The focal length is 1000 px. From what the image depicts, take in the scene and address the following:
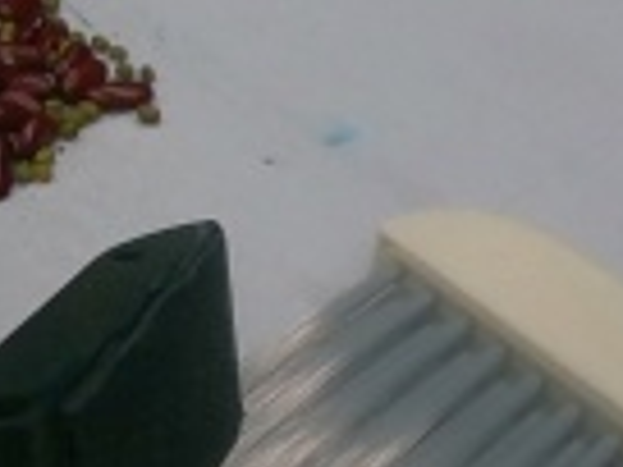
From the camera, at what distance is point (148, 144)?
0.257 m

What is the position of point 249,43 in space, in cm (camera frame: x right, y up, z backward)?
(-1.6, 5.5, -29.8)

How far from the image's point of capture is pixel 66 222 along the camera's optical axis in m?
0.233

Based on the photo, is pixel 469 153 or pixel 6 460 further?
pixel 469 153

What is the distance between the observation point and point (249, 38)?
0.300 m

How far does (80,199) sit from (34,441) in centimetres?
17.3

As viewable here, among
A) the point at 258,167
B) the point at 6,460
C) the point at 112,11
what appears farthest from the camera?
the point at 112,11

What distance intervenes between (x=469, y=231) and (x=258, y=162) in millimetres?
67

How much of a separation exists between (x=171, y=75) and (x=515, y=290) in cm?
12.4

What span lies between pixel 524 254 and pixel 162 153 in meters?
0.096

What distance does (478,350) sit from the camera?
19.7 centimetres

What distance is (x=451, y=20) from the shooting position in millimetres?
327

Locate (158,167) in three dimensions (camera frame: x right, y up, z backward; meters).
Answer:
(-0.035, 0.016, -0.251)

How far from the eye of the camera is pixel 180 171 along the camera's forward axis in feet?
0.821

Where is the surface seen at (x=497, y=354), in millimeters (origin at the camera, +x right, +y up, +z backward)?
(37, -24, -195)

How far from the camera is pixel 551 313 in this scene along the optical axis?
197 millimetres

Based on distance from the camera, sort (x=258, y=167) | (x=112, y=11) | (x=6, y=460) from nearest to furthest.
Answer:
(x=6, y=460) → (x=258, y=167) → (x=112, y=11)

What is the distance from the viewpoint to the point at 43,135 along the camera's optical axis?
9.78 inches

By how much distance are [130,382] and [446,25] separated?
0.263 metres

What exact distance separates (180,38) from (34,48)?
1.59 inches

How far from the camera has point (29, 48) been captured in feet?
0.891

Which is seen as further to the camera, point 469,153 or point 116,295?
point 469,153
